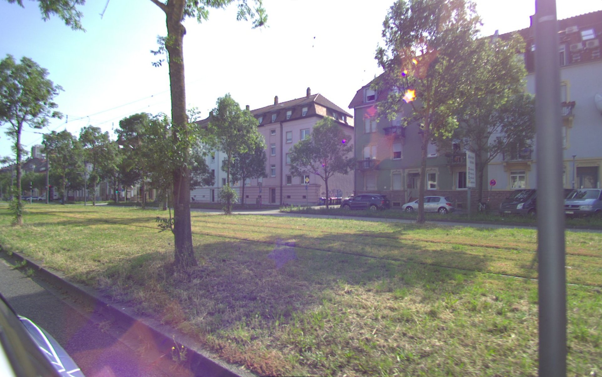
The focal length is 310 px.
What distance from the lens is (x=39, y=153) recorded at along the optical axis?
46031 mm

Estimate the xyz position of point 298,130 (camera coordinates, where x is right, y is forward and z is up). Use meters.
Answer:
(0.23, 44.71, 7.84)

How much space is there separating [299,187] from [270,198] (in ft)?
19.4

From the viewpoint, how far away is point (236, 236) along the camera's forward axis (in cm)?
992

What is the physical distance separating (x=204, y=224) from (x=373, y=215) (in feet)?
46.8

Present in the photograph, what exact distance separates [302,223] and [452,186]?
23.1 metres

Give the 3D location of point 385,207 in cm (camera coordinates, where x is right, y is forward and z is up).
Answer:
(802, 2822, -173)

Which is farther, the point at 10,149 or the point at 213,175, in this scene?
the point at 213,175

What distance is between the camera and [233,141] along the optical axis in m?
20.5

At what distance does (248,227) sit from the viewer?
502 inches

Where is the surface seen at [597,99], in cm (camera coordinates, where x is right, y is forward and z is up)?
(2417, 2514, 690)

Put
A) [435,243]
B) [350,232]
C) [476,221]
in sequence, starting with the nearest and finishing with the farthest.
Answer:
[435,243] → [350,232] → [476,221]

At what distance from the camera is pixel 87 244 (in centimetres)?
802

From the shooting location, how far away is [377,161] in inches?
1419

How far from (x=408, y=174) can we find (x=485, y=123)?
11063mm

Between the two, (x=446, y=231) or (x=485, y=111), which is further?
(x=485, y=111)

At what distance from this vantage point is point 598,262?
5907mm

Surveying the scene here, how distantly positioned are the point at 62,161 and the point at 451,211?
1948 inches

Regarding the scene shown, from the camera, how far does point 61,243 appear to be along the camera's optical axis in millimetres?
8324

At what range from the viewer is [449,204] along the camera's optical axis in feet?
79.7

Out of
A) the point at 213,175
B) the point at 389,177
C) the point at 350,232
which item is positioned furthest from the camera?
the point at 213,175

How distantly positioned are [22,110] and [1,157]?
1455 centimetres

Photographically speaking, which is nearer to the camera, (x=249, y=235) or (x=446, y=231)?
(x=249, y=235)
